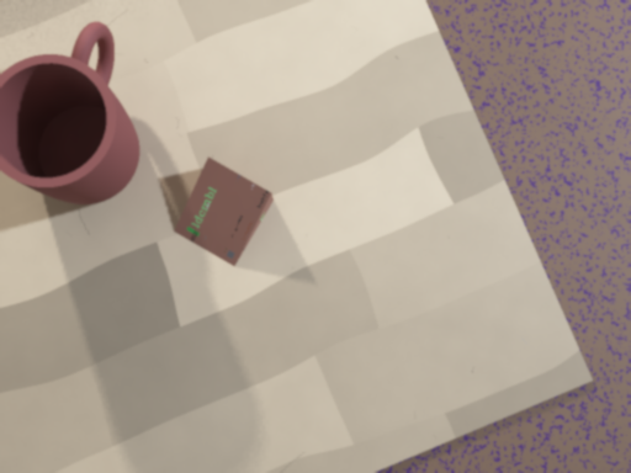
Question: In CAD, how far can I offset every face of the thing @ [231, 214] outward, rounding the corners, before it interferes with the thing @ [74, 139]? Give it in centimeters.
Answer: 3.8 centimeters

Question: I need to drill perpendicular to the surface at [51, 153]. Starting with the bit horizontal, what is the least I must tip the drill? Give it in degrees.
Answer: 90°

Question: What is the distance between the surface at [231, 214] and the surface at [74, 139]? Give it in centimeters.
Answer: 10.9 centimeters

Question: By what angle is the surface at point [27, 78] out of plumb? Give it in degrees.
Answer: 0°

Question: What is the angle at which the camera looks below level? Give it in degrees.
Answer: 83°

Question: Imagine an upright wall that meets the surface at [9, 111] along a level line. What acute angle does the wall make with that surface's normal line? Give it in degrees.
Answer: 89°

